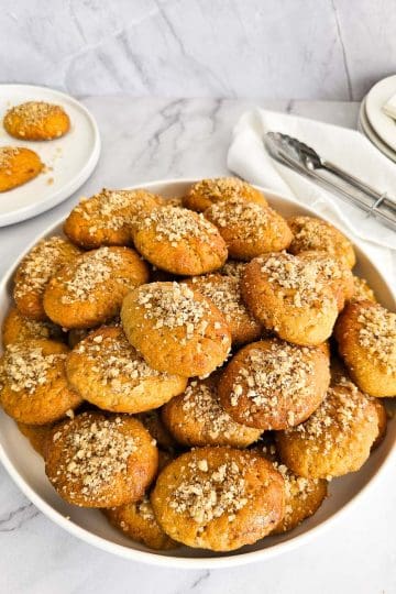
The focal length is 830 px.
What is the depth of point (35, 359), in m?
0.47
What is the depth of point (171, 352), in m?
0.44
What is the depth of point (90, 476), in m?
0.43
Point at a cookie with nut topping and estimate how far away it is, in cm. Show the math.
Location: (218, 498)
Endpoints: (151, 501), (284, 496)
Apparent span = sqrt((284 - 151)^2 + (501 - 496)^2) = 133 px
Actual span: about 6.8 cm
Depth = focal length * actual span / apparent span = 830 * 6.8 / 133 = 42.4 cm
